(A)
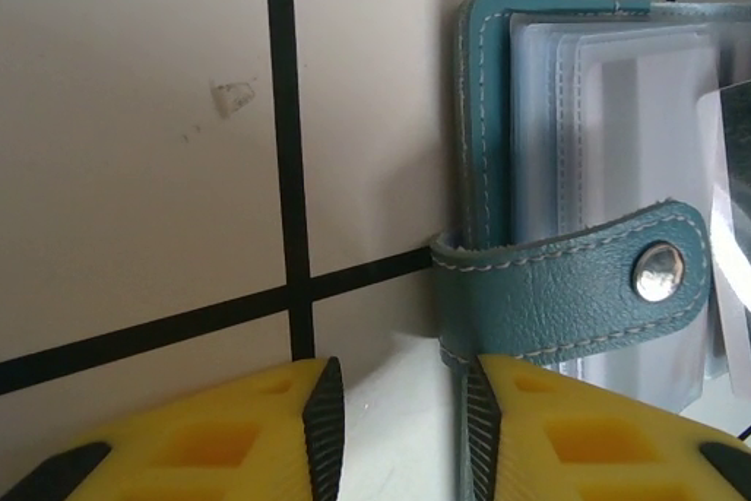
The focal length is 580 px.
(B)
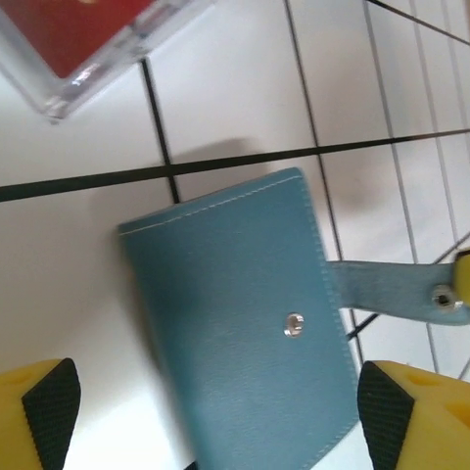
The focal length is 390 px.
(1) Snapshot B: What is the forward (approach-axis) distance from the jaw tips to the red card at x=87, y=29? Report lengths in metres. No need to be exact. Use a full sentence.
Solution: Along where the gripper points, the separation between its tips and the red card at x=87, y=29 is 0.04 meters.
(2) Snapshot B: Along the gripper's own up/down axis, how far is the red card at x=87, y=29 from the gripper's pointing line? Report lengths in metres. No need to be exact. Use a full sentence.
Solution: Measured in the wrist cam image, the red card at x=87, y=29's vertical distance from the end effector's aim line is 0.08 meters up.
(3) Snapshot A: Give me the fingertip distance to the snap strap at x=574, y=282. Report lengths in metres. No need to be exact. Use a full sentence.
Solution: The straight-line distance between the gripper tips and the snap strap at x=574, y=282 is 0.03 meters.
